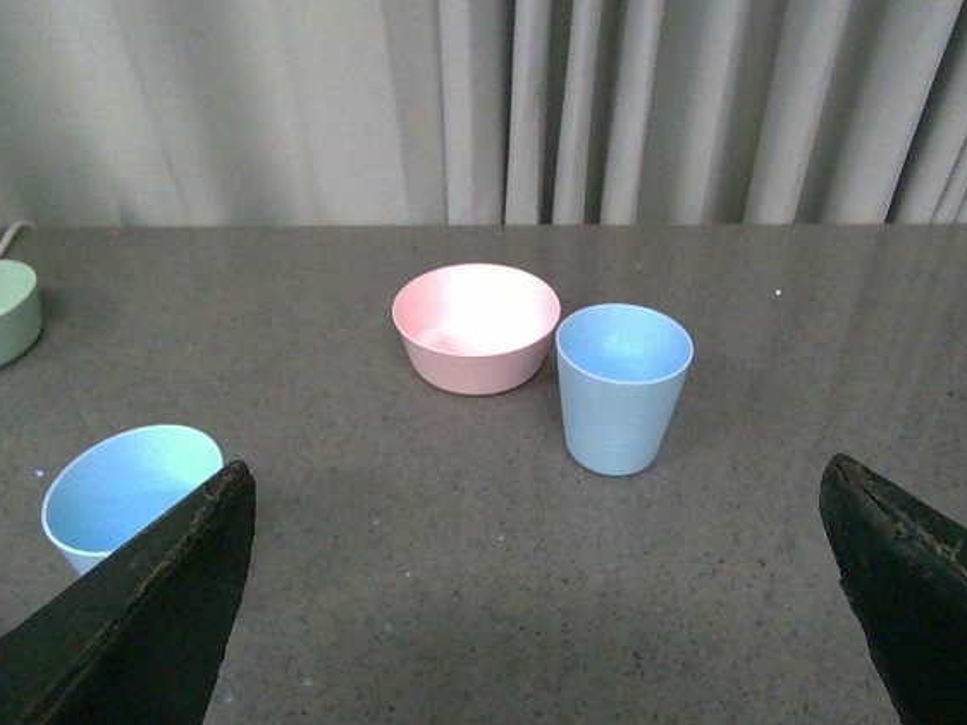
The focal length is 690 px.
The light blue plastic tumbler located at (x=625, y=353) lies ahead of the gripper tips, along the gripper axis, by 28.6 centimetres.
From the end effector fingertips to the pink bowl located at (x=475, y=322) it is 44.2 centimetres.
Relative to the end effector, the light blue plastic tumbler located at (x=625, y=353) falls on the right.
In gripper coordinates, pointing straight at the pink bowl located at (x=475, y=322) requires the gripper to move down.
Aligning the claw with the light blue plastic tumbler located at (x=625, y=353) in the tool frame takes 8.3 centimetres to the right and 16.1 centimetres down.
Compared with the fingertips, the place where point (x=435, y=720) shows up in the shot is lower.
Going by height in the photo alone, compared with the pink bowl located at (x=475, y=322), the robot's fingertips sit lower.
